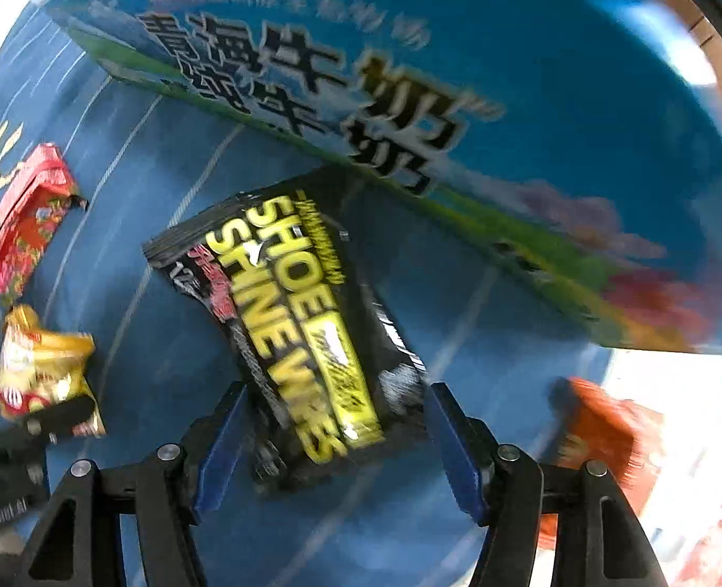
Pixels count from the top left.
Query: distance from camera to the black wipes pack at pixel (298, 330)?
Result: 11.7cm
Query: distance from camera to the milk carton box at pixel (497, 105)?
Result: 6.2cm
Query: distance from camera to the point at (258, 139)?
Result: 14.7cm
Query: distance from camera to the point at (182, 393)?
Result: 13.8cm
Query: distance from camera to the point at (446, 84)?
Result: 6.5cm
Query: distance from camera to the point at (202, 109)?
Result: 14.7cm
